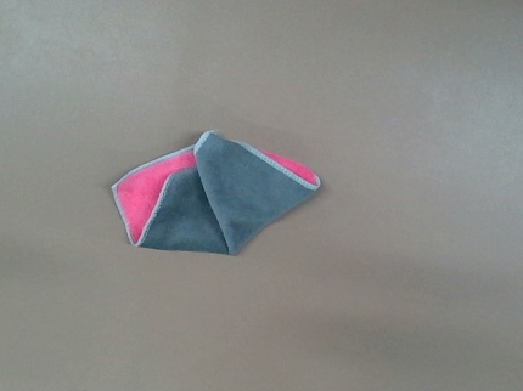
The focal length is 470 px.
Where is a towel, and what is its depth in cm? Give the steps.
Location: (203, 198)
Edges: (129, 240), (286, 159)
Size in pixels = sqrt((286 - 129)^2 + (240 - 159)^2) = 177 px
Actual size: about 21.2 cm
Distance = focal length * actual size / size in pixels = 470 * 21.2 / 177 = 56.3 cm
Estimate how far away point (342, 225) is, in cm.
57.6
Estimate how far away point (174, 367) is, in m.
0.610
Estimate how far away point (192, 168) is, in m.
0.547
